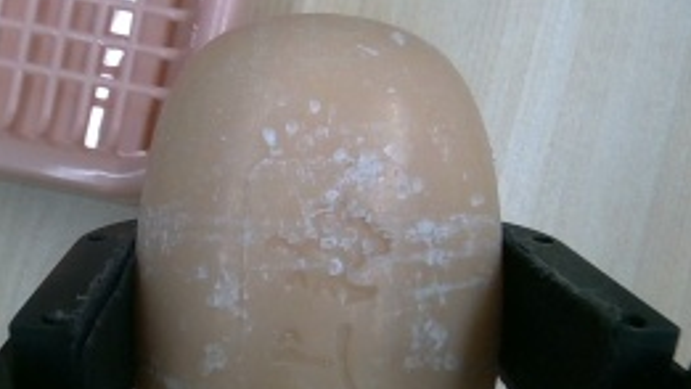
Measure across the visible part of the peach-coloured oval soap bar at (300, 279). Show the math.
Actual size ≈ 5.1 cm
Opposite edges: (141, 279), (496, 279)
Apparent size = 496 - 141 = 355 px
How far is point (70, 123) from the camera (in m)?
0.140
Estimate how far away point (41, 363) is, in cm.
6.7
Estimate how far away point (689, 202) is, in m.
0.153
